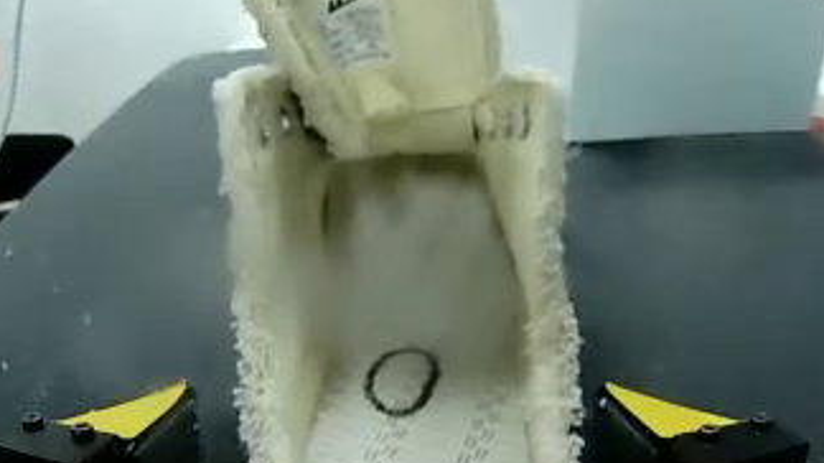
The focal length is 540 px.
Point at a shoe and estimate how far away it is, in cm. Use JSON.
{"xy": [400, 342], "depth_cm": 17.7}
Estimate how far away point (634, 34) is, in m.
0.336
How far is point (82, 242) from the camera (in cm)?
25.5
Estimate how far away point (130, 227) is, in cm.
27.0
